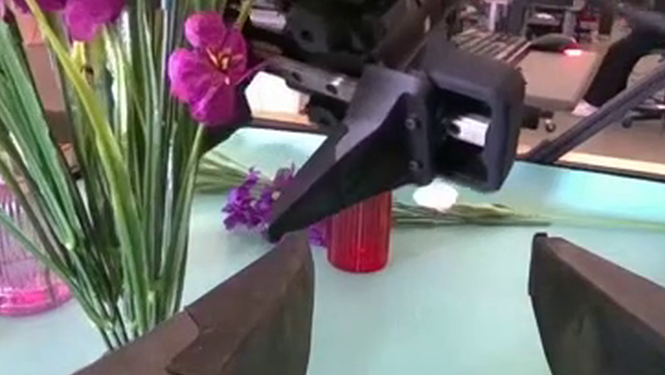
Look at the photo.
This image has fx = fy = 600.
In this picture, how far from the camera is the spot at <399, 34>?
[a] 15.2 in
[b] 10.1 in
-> b
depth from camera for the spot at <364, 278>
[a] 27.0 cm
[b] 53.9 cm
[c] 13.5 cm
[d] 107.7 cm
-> b
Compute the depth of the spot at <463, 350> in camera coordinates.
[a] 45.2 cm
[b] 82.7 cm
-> a
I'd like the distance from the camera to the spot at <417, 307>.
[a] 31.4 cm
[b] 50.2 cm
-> b
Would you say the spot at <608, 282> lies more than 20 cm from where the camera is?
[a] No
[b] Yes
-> a
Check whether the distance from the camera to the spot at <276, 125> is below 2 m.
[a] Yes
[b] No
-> a
